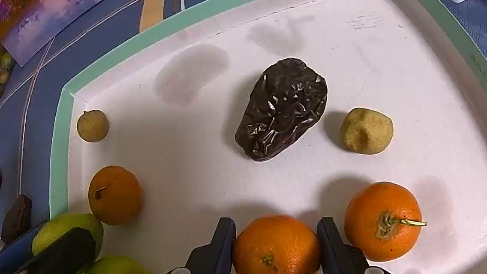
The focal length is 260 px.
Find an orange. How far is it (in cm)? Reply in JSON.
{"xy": [276, 255], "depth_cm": 9.7}
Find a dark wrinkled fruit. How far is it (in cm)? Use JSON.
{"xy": [283, 114], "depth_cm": 12.5}
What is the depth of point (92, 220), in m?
0.12
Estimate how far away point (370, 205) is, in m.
0.10
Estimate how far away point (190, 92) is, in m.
0.17
